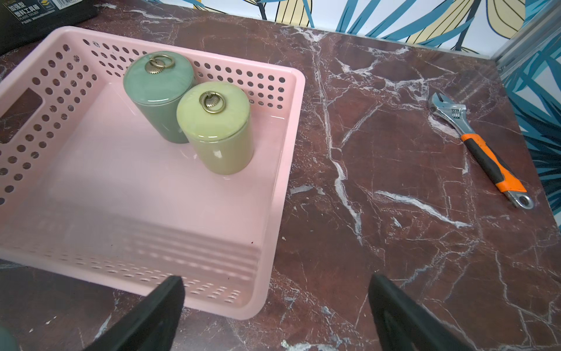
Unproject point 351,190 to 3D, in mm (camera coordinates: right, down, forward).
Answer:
(109, 23, 281)

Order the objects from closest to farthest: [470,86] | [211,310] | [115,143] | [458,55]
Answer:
1. [211,310]
2. [115,143]
3. [470,86]
4. [458,55]

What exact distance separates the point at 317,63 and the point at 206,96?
0.867ft

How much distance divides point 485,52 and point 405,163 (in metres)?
0.38

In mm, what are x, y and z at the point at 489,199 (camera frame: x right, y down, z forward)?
(311, 36, 285)

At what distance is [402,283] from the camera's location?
237 mm

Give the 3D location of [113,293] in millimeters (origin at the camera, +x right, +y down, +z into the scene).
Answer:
(-182, 126, 222)

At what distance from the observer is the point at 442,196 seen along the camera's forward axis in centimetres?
28.4

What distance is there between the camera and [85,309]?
0.21m

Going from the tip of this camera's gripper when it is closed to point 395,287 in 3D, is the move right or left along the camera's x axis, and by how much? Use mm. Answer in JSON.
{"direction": "right", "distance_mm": 49}

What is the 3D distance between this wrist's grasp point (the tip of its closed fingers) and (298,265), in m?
0.16

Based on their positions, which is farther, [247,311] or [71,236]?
[71,236]

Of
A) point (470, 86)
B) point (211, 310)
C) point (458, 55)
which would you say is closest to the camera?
point (211, 310)

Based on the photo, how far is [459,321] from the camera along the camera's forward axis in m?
0.23

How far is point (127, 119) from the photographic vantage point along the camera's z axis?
307 millimetres

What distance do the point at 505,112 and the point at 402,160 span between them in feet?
0.77

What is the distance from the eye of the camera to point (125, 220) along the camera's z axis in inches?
9.85

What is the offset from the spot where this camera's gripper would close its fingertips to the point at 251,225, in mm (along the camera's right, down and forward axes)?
(-31, 12, 159)

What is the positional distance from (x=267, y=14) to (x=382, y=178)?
0.42 m

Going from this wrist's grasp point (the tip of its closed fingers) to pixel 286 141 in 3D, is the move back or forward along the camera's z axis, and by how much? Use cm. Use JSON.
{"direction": "forward", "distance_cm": 11.5}

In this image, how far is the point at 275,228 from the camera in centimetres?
17.4

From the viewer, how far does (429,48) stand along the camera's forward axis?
0.44 metres

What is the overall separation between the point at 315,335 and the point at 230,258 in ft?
0.40

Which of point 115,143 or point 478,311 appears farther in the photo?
point 115,143

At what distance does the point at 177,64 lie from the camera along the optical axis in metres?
0.23

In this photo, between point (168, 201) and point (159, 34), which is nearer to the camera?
point (168, 201)

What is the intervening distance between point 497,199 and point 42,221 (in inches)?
24.24
